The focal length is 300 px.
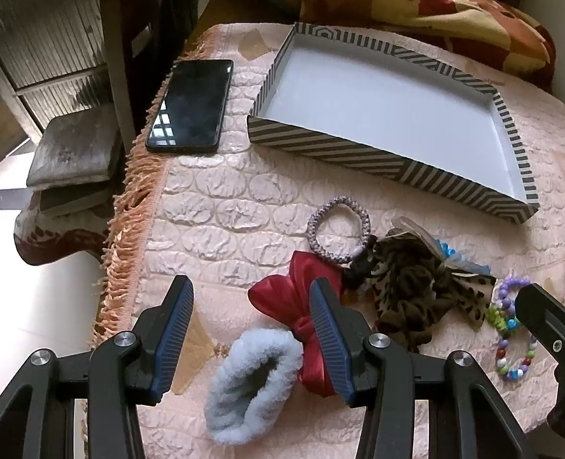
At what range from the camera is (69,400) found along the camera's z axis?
0.060 meters

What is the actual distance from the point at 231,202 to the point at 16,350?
1284 millimetres

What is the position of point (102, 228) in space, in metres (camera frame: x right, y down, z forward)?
(-0.463, 0.002, 0.661)

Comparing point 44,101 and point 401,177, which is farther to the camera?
point 44,101

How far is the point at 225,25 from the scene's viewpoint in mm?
350

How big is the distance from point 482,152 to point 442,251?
19.7cm

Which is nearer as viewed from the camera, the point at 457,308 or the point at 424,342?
the point at 424,342

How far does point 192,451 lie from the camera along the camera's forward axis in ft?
0.488

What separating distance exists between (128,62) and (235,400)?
436 millimetres

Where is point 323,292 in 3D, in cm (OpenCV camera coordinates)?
(1.6, 2.4, 11.0)

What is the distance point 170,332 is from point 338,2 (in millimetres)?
464

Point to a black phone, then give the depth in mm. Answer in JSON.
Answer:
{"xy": [191, 106], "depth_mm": 285}

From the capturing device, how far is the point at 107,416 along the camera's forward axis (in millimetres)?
47

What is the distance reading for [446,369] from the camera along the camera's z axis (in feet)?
0.240

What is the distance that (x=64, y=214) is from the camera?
600 mm

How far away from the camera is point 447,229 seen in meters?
0.250

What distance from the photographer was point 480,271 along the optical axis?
20.1 cm

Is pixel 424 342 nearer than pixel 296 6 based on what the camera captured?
Yes
